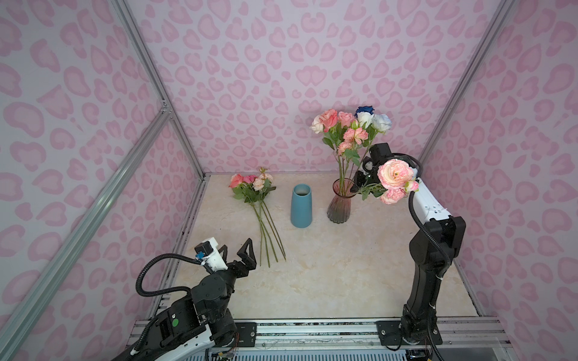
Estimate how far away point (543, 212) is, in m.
0.637
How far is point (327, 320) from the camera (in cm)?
77.5
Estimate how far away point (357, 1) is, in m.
0.724
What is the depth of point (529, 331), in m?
0.675
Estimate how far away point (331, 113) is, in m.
0.775
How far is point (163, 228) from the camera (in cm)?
95.4
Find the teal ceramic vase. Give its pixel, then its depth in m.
(301, 208), 0.933 m
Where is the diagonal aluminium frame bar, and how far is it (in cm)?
(70, 248), 52.7 cm
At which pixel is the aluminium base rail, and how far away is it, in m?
(250, 340), 0.737 m
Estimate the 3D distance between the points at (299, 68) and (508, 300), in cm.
109.1
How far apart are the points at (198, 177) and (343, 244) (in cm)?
86.1
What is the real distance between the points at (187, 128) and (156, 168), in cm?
26.0
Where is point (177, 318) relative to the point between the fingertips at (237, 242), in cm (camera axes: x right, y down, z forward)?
-8.3, 12.4, -19.0
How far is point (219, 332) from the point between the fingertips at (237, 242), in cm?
25.0
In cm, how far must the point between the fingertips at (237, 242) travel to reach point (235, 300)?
28.3
